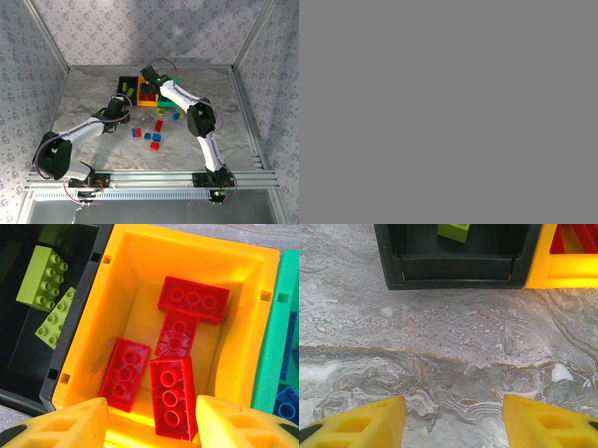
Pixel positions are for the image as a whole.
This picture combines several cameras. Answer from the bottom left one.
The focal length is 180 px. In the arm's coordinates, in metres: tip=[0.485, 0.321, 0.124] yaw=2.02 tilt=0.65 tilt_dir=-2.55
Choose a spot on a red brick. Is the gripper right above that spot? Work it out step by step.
Red brick: pixel (170, 396)
Where the gripper would land: (160, 392)
Gap right in the picture ≈ 0.009 m
Gap up in the picture ≈ -0.004 m
Picture right, in the arm's axes = (cos(yaw), sin(yaw)) = (cos(2.02), sin(2.02)) = (-0.434, 0.901)
Picture up, in the arm's axes = (-sin(yaw), cos(yaw)) = (-0.901, -0.434)
Move = gap right * picture right + gap up * picture up = 0.009 * (-0.434, 0.901) + (-0.004) * (-0.901, -0.434) = (0.000, 0.010) m
Target = tip + move = (0.485, 0.321) + (0.000, 0.010) = (0.485, 0.331) m
Distance to move = sqrt(0.000^2 + 0.010^2) = 0.010 m
Lined up (within 0.02 m)? 0.010 < 0.02, so yes
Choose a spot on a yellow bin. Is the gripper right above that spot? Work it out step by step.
Yellow bin: pixel (243, 266)
Where the gripper would land: (160, 392)
Gap right in the picture ≈ 0.067 m
Gap up in the picture ≈ 0.093 m
Picture right, in the arm's axes = (cos(yaw), sin(yaw)) = (cos(2.02), sin(2.02)) = (-0.434, 0.901)
Picture up, in the arm's axes = (-sin(yaw), cos(yaw)) = (-0.901, -0.434)
Move = gap right * picture right + gap up * picture up = 0.067 * (-0.434, 0.901) + 0.093 * (-0.901, -0.434) = (-0.113, 0.020) m
Target = tip + move = (0.485, 0.321) + (-0.113, 0.020) = (0.372, 0.341) m
Distance to move = sqrt((-0.113)^2 + 0.020^2) = 0.115 m
Lined up (within 0.02 m)? 0.115 >= 0.02, so no
